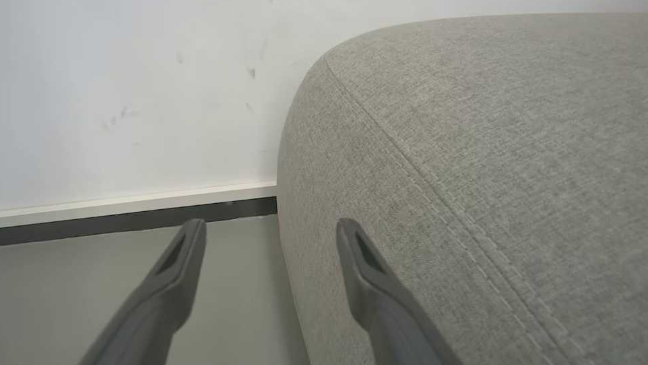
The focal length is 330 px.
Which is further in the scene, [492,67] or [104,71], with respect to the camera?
[104,71]

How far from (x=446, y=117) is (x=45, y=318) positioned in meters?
0.53

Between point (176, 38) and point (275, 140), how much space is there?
18.6cm

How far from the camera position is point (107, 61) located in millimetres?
379

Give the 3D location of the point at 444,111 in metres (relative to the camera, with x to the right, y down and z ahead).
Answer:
(0.060, -0.035, 0.176)

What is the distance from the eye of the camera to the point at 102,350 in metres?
0.06

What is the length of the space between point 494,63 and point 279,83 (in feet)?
1.00

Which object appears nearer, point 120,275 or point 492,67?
point 492,67

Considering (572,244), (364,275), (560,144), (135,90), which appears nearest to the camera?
(364,275)

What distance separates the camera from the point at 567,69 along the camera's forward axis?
189 mm

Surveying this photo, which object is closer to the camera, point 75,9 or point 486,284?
point 486,284

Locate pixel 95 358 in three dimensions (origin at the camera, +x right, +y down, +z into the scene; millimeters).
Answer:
(-44, 34, 54)

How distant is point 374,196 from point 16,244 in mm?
624

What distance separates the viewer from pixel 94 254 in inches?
18.64

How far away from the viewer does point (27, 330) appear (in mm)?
361

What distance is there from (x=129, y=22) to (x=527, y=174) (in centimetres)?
42.0

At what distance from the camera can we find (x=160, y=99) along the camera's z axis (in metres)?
0.42

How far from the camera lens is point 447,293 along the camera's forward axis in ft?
0.41

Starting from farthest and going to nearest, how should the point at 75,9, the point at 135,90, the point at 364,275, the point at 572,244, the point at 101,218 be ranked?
the point at 101,218 → the point at 135,90 → the point at 75,9 → the point at 572,244 → the point at 364,275

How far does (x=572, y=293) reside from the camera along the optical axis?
10.2cm

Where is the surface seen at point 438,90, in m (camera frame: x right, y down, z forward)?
(0.061, -0.049, 0.191)

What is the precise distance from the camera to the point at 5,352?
33.4 cm

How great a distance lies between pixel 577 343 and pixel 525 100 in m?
0.11
